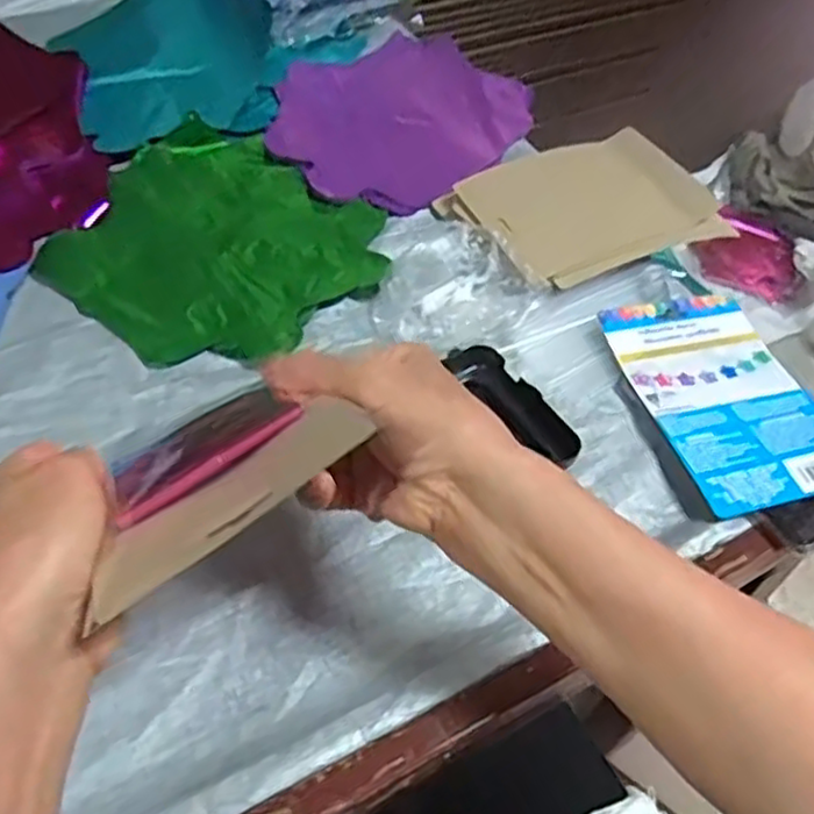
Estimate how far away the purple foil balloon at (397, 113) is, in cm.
73.5
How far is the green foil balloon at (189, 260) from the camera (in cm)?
61.9
